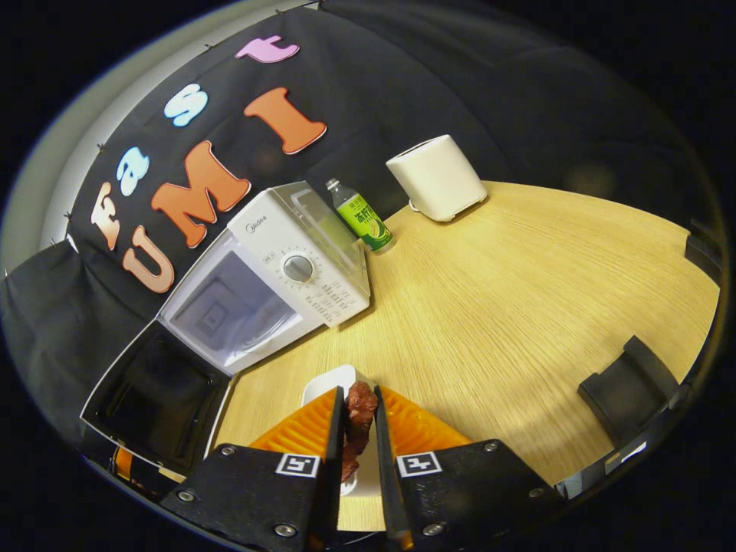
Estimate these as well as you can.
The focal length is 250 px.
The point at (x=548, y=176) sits 55 centimeters from the camera.
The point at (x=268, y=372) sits 41 centimeters from the camera.
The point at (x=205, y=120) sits 52 centimeters from the camera.
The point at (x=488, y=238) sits 33 centimeters from the camera.
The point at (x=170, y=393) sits 31 centimeters from the camera.
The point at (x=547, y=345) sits 16 centimeters from the camera.
